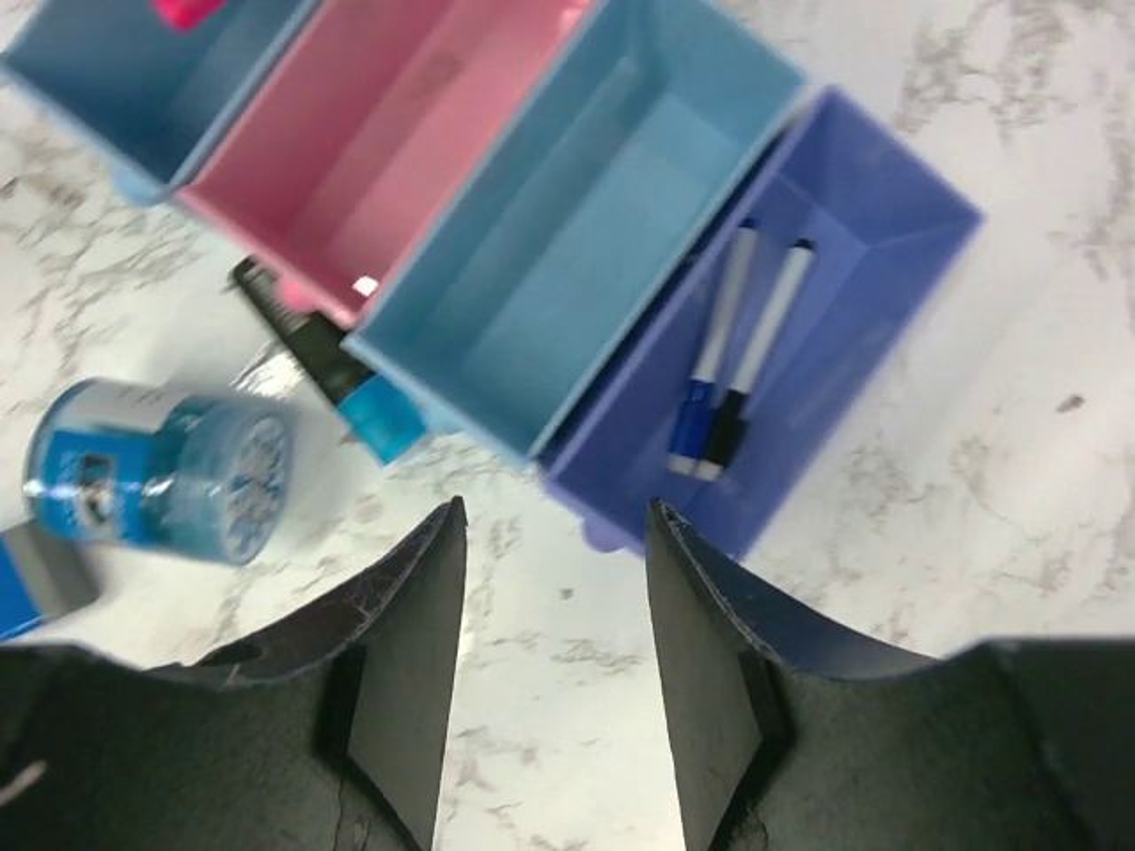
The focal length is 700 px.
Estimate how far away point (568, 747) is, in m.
0.315
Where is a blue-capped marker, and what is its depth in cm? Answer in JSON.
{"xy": [328, 364], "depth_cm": 28.9}
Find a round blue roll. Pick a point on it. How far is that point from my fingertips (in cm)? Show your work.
Where the fingertips would meet: pixel (555, 524), depth ≈ 14.9 cm
Round blue roll: pixel (169, 470), depth ≈ 24.4 cm
Ahead = object depth - fingertip depth = 24.4 - 14.9 = 9.5 cm
Right of the fingertips ≈ -13.8 cm
Down from the fingertips ≈ -0.5 cm
Straight-line distance = √(ahead² + right² + down²) = √(9.5² + (-13.8)² + (-0.5)²) = 16.8 cm
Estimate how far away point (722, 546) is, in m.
0.259
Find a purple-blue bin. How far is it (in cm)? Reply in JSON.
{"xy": [869, 302], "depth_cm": 27.8}
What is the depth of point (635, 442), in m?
0.306
